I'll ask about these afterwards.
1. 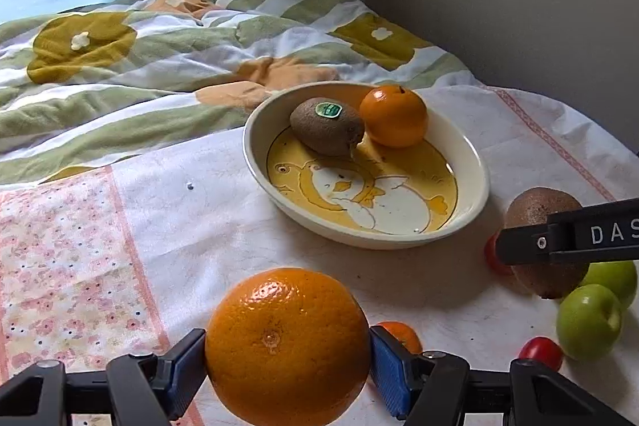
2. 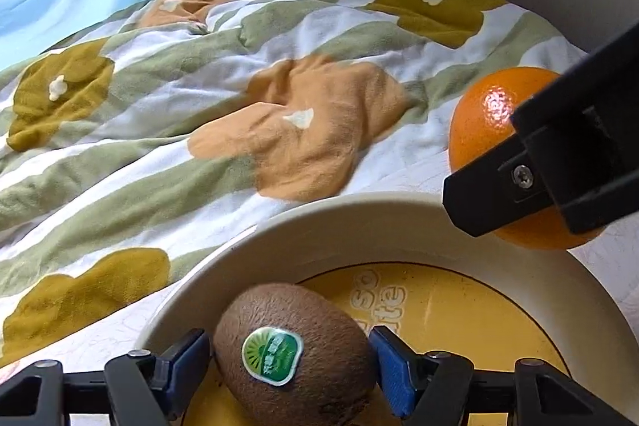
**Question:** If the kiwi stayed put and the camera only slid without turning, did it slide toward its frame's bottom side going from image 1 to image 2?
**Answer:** no

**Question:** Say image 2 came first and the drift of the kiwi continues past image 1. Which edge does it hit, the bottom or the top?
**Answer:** the top

